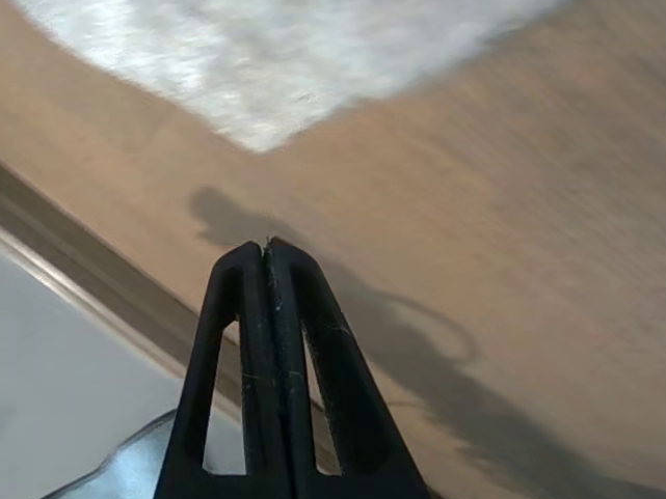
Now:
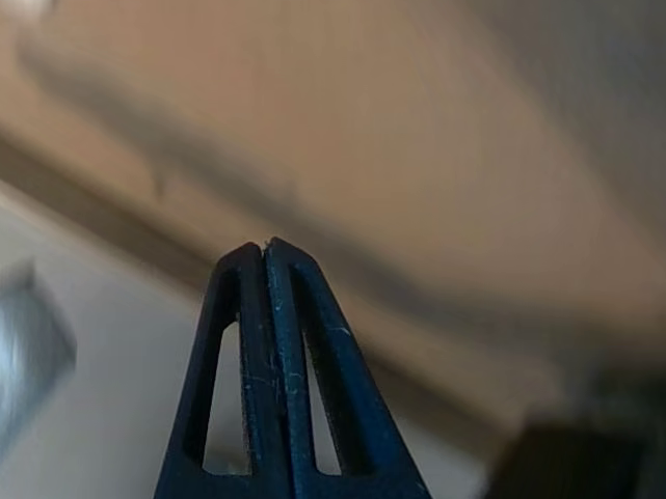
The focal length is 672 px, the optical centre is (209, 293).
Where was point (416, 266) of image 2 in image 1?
[594, 453]
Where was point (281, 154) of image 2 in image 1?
[473, 323]
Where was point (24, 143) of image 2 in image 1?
[151, 284]
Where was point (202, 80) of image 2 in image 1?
[414, 244]
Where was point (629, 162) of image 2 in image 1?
out of view
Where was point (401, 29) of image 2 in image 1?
out of view
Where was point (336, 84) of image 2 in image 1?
[593, 262]
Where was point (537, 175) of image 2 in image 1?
out of view
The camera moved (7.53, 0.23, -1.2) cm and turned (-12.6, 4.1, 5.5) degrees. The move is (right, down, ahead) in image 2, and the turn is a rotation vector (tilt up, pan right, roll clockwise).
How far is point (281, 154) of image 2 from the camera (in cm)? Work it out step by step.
Match in image 1: (473, 323)
Lens distortion: small
Corrected for the turn = (473, 323) rotated by (12.6, -4.1, -5.5) degrees = (418, 152)
Parallax in x = 418 - 281 = 137 px
Pixels from centre = 418 - 209 = 209 px
Depth = (focal length * move right - pixels from centre * move ahead) / parallax = (672 * 7.53 - 209 * (-1.2)) / 137 = (5060.16 - (-250.8)) / 137 = 5310.96 / 137 = 38.8 cm
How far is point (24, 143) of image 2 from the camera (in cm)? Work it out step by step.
Match in image 1: (151, 284)
Lens distortion: small
Corrected for the turn = (151, 284) rotated by (12.6, -4.1, -5.5) degrees = (92, 141)
Parallax in x = 92 - 24 = 68 px
Pixels from centre = 92 - 209 = -117 px
Depth = (focal length * move right - pixels from centre * move ahead) / parallax = (672 * 7.53 - (-117) * (-1.2)) / 68 = (5060.16 - 140.4) / 68 = 4919.76 / 68 = 72.3 cm
